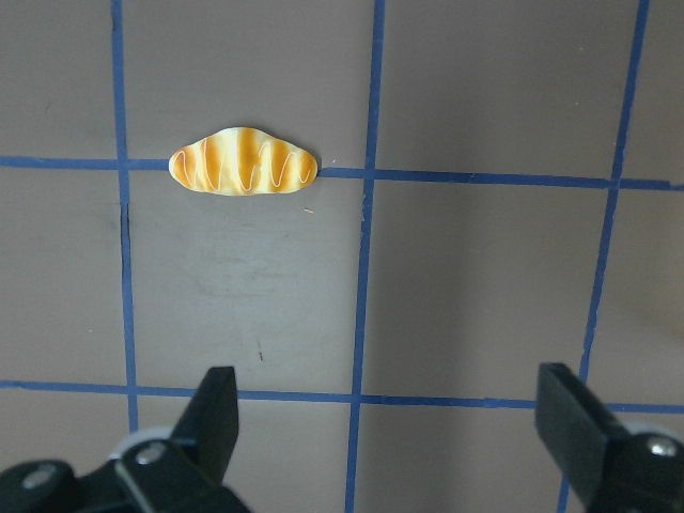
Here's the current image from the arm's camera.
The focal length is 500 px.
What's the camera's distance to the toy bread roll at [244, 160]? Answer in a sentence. The image puts the toy bread roll at [244, 160] at a depth of 44.0 centimetres.
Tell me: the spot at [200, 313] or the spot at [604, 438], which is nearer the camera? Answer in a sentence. Between the spot at [200, 313] and the spot at [604, 438], the one that comes first in depth is the spot at [604, 438].
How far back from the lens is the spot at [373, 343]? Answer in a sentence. In this image, the depth of the spot at [373, 343] is roughly 51.6 centimetres.
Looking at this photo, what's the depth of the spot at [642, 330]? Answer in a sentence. The spot at [642, 330] sits 51.1 centimetres from the camera.
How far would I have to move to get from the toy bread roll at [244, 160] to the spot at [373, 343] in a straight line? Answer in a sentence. The straight-line distance between the toy bread roll at [244, 160] and the spot at [373, 343] is 22.3 centimetres.
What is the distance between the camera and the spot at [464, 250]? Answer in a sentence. The estimated depth of the spot at [464, 250] from the camera is 49.4 centimetres.
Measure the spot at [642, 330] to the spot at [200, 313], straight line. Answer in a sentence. A straight line from the spot at [642, 330] to the spot at [200, 313] would be 45.3 centimetres long.
